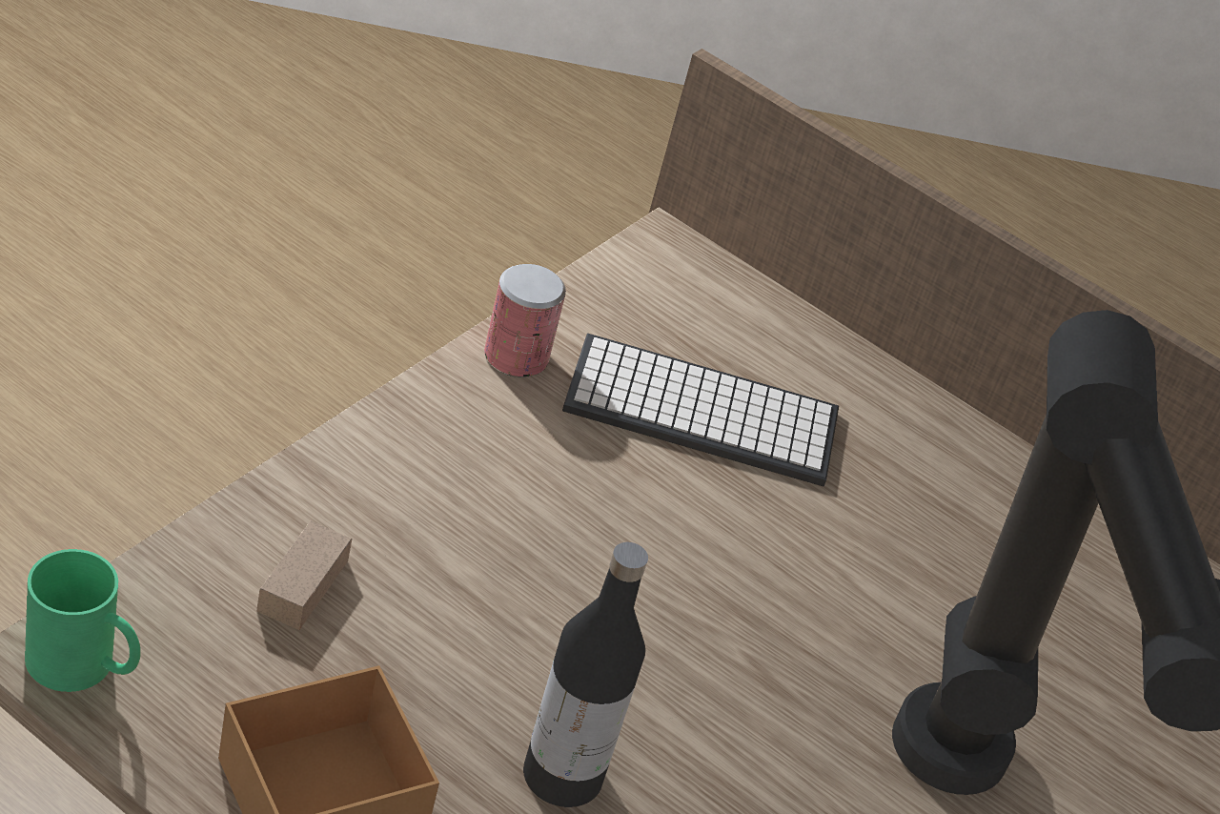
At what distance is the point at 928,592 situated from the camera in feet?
7.447

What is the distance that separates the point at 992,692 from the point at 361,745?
58.6cm

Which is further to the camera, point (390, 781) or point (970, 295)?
point (970, 295)

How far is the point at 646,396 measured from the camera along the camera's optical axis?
7.822 ft

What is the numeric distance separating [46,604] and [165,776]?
200 mm

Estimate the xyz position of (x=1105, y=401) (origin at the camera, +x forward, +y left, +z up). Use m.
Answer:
(1.743, -0.404, 0.004)

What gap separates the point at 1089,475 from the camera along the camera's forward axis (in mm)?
1801

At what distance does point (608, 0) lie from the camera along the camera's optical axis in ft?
13.901

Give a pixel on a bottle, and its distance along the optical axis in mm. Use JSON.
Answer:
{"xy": [589, 689], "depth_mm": 1854}

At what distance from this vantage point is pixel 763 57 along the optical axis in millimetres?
4314

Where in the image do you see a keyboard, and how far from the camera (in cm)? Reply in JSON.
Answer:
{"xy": [702, 409], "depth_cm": 238.5}

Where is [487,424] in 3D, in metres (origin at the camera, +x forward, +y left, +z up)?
(2.320, 0.133, -0.019)

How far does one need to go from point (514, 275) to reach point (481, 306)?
1.382 meters

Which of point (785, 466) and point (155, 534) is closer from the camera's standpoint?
point (155, 534)

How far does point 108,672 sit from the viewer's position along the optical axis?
196.9 centimetres

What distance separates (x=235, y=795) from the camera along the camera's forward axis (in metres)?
1.895

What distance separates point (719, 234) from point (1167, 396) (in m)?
0.595

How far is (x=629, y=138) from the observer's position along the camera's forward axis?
4.183 m
